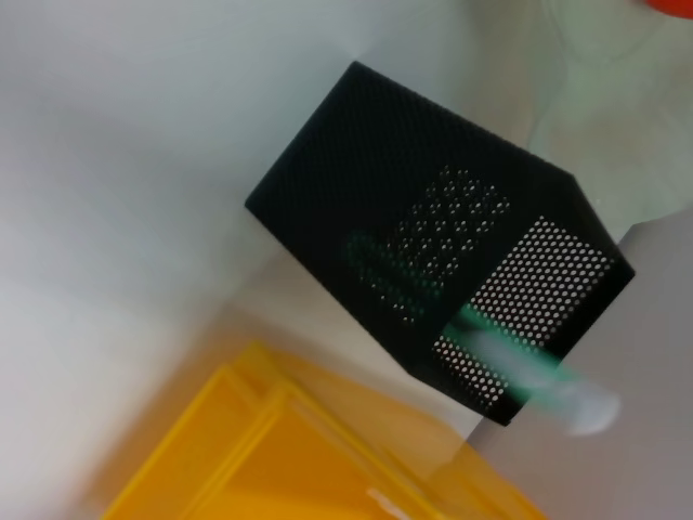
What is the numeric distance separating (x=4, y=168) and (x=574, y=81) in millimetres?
260

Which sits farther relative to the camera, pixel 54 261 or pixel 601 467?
pixel 601 467

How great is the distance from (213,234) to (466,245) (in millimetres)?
112

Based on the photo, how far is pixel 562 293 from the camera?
0.782 ft

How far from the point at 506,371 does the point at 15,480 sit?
19.9cm

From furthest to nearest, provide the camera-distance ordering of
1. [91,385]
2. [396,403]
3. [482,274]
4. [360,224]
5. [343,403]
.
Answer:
[396,403] > [343,403] > [91,385] > [360,224] > [482,274]

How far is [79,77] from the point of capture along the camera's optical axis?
0.20 metres

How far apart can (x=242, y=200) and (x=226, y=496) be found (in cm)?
17.1

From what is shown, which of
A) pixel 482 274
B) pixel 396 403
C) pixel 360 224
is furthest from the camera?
pixel 396 403

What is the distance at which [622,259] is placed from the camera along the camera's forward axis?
8.89 inches

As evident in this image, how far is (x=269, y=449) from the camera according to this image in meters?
0.34

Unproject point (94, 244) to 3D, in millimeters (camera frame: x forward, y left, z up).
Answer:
(234, 92, 6)

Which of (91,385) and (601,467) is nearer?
(91,385)

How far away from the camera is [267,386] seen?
0.24 meters

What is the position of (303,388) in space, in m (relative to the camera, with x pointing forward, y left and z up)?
(0.244, 0.019, -0.047)

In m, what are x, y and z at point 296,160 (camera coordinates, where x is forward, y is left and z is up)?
(0.252, 0.022, 0.039)

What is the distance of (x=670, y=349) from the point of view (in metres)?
0.40

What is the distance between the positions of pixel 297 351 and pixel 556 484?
21.3 cm

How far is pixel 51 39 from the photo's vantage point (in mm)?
194

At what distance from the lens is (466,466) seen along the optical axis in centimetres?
34.8

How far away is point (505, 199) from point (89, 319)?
6.28 inches

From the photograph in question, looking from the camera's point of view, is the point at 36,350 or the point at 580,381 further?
the point at 580,381

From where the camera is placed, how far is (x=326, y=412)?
23.6 centimetres
